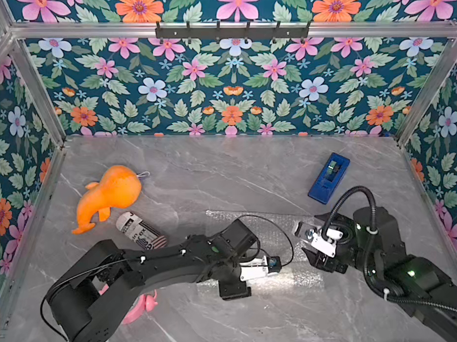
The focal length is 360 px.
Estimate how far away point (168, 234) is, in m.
0.994
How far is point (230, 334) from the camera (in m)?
0.836
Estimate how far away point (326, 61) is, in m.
1.046
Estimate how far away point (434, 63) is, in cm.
104.7
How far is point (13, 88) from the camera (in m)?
1.011
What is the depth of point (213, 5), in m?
0.915
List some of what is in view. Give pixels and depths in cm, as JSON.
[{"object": "blue rectangular box", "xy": [327, 183], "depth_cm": 104.1}]
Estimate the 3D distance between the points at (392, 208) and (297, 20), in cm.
61.0
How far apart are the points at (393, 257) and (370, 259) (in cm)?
3.7
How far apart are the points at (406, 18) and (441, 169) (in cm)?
45.3
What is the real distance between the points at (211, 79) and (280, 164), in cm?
34.7
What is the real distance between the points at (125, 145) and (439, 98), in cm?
99.6
